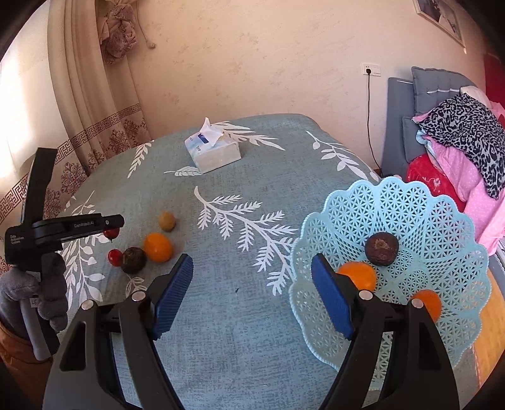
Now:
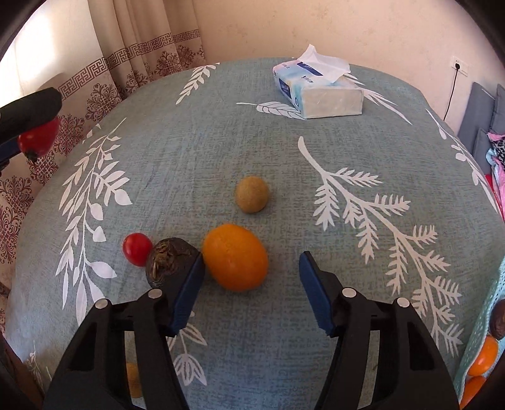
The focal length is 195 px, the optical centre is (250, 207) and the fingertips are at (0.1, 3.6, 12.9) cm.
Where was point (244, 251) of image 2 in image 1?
[160, 243]
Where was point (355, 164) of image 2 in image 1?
[225, 193]
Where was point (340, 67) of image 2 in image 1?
[220, 131]
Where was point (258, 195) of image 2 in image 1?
[168, 220]
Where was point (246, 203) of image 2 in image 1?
[163, 225]
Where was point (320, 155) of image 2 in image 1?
[205, 194]
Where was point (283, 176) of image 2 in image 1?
[184, 209]
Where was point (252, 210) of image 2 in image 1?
[167, 229]
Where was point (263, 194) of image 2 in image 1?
[171, 219]
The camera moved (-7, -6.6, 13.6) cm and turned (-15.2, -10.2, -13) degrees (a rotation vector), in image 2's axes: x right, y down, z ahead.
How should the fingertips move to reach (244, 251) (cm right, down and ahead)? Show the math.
In image 1: (160, 243)
Lens distortion: small
Corrected for the turn = (160, 243) rotated by (15.2, 10.2, 13) degrees = (200, 174)
Shift in y = 174 − 251 = -77 px
Pixels from centre = 174 − 207 = -33 px
Depth = (focal length × move down − pixels from centre × move ahead) ÷ shift = (195 × (-6.6) − (-33) × 13.6) ÷ (-77) = (-1287 − (-448.8)) ÷ (-77) = -838.2 ÷ (-77) = 10.9 cm
Right of the camera = (x − centre x) × depth ÷ focal length = (244 − 250) × 10.9 ÷ 195 = -0.3 cm
Down from the camera = (y − centre y) × depth ÷ focal length = (251 − 207) × 10.9 ÷ 195 = 2.5 cm
From the fingertips = (right, down, depth) − fingertips = (-0.3, 2.5, 10.9) − (0.1, 3.6, 12.9) = (-0.4, -1.1, -2.0) cm
Between the fingers? maybe
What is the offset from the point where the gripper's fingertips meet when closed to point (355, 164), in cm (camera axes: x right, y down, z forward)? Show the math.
In image 1: (225, 193)
Lens distortion: too large to triangulate
Depth by eye ≈ 16.4 cm
Right of the camera ≈ 10.2 cm
Down from the camera ≈ -4.1 cm
From the fingertips = (right, down, depth) − fingertips = (10.2, -4.1, 16.4) − (0.1, 3.6, 12.9) = (10.1, -7.7, 3.5) cm
Between the fingers? no
